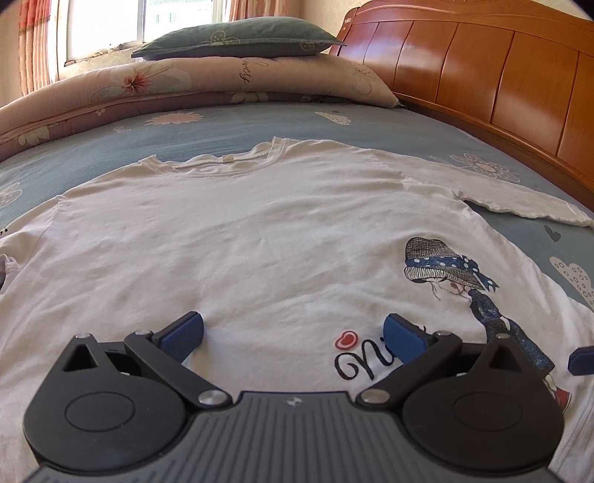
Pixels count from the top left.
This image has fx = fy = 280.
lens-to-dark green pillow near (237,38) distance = 70.4 centimetres
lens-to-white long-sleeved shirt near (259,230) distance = 21.9 centimetres
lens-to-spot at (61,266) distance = 15.8 centimetres
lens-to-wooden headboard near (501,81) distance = 57.2 centimetres
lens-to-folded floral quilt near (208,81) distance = 66.8 centimetres
